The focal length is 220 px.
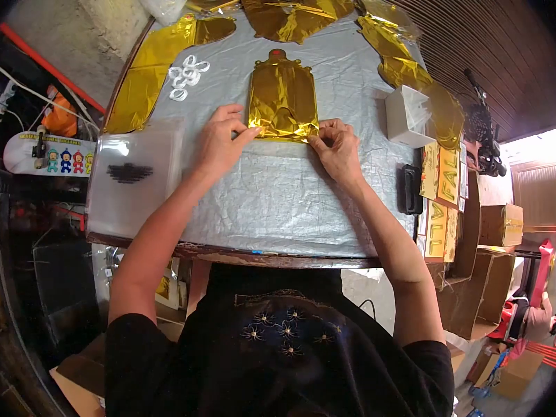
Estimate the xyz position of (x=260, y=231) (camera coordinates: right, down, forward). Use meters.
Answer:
(-0.031, 0.041, 0.384)

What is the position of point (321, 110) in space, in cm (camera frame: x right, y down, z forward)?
(9.5, -20.9, 41.7)

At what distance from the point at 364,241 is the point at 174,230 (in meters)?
0.351

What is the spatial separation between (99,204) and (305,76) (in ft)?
1.672

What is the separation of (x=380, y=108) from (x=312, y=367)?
1.700ft

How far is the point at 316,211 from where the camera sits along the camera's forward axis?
15.75 inches

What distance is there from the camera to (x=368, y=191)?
335mm

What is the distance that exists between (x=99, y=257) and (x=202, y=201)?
0.861 metres

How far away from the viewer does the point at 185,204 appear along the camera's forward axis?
0.305m

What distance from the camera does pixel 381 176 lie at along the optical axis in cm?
41.6

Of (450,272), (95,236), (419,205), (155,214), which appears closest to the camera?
(155,214)

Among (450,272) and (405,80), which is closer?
(405,80)

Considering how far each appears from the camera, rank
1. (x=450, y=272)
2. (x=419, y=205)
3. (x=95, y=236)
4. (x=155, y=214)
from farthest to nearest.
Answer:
(x=450, y=272)
(x=419, y=205)
(x=95, y=236)
(x=155, y=214)

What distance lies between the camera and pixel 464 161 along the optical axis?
0.398m

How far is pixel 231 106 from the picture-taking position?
36.4cm

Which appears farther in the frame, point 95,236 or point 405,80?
point 405,80

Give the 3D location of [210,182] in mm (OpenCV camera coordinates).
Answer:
(-103, -39, 317)

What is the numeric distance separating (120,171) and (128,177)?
0.027 meters

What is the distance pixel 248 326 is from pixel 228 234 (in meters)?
0.176

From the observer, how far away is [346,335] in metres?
0.240

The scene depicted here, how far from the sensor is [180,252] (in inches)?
13.92

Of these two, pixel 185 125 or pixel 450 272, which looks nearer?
pixel 185 125

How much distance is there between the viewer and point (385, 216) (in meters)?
0.323
